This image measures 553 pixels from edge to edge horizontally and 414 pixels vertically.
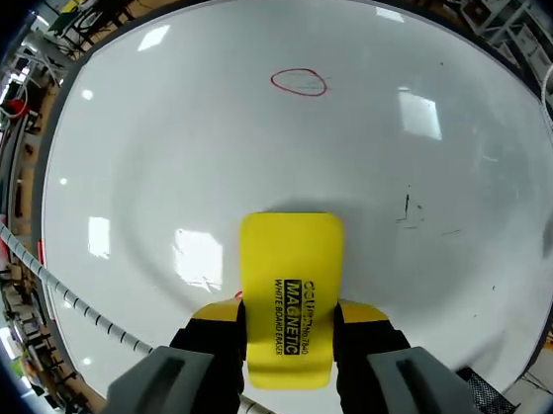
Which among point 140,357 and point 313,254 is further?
point 140,357

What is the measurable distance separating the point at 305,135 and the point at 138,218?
13.6 centimetres

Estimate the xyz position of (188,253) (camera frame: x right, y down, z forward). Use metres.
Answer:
(-0.060, 0.031, 0.130)

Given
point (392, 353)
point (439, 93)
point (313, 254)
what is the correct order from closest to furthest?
point (392, 353) < point (313, 254) < point (439, 93)

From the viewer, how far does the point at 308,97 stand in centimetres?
12.9

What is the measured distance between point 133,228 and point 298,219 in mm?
132

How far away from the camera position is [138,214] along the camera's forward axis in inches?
5.36

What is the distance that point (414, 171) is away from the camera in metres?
0.118

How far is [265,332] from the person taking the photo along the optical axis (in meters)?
0.085

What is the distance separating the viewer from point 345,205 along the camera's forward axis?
0.122m

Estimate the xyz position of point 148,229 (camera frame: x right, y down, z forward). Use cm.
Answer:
(-9.6, 1.6, 13.4)

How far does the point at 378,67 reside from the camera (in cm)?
12.5

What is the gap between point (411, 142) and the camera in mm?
120

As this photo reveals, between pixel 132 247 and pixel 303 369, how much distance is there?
5.82 inches

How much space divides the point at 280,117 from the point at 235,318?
0.120 meters

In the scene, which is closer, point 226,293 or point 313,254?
point 313,254

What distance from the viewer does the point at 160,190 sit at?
0.444 feet

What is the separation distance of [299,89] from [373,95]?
0.055m

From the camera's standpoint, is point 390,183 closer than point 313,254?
No

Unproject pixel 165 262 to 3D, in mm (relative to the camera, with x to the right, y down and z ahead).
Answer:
(-80, 39, 131)

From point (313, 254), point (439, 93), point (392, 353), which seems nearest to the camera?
point (392, 353)

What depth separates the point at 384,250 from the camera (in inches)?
4.62

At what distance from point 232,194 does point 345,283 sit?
0.296ft
